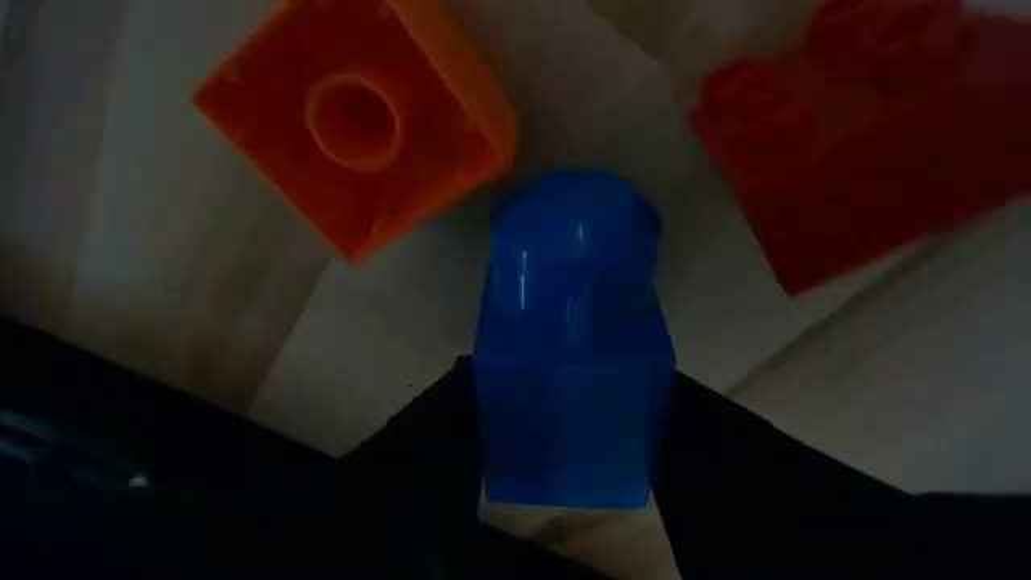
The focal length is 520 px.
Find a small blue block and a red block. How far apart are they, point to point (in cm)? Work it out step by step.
Small blue block: pixel (571, 348), depth: about 8.1 cm
Red block: pixel (844, 137), depth: about 6.5 cm
Offset across the image: about 4.3 cm
Depth offset = 8.1 - 6.5 = 1.6 cm
Straight-line distance = sqrt(offset across the image^2 + depth offset^2) = sqrt(4.3^2 + 1.6^2) = 4.6 cm
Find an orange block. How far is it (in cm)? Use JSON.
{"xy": [355, 121], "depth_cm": 7.0}
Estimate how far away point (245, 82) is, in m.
0.067
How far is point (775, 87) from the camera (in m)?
0.074
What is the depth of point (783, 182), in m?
0.071
